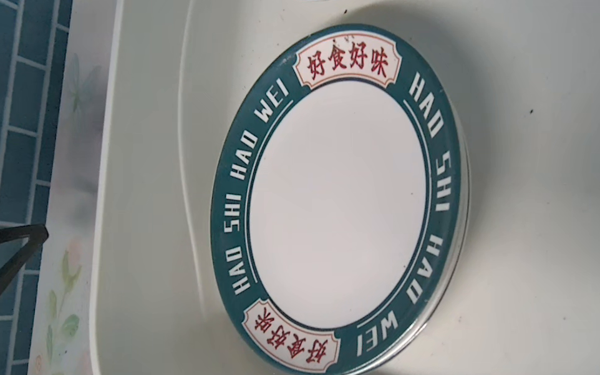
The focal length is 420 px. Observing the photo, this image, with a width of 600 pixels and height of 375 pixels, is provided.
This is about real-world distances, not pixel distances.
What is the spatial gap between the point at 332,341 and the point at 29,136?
0.62m

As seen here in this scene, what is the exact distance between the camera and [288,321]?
0.24 metres

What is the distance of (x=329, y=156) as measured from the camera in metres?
0.25

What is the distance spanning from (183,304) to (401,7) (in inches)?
8.98

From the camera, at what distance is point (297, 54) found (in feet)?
0.87

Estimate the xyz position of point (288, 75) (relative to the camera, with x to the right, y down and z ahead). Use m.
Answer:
(-0.005, -0.063, 0.274)

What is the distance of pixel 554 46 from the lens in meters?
0.19

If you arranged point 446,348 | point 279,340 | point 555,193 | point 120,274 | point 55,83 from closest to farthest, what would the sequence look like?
point 555,193 < point 446,348 < point 279,340 < point 120,274 < point 55,83

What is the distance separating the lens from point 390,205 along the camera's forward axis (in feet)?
0.70

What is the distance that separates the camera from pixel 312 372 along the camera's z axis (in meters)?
0.21

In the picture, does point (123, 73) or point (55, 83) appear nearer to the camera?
point (123, 73)

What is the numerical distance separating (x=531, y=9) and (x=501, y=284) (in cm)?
12.0

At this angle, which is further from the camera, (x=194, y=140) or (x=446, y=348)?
(x=194, y=140)

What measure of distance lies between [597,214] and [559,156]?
0.094 ft

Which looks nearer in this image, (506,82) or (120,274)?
(506,82)

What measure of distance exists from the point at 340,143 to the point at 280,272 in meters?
0.08

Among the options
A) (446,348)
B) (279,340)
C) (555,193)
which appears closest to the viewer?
(555,193)

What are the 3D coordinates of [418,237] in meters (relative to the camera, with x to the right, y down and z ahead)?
(0.057, 0.023, 0.196)

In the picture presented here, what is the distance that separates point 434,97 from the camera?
0.628ft

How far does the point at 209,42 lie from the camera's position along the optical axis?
0.33 meters

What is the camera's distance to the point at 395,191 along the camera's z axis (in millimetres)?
214

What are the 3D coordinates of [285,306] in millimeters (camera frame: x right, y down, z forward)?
(-7, 69, 251)

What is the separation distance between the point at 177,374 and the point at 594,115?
26.6 cm
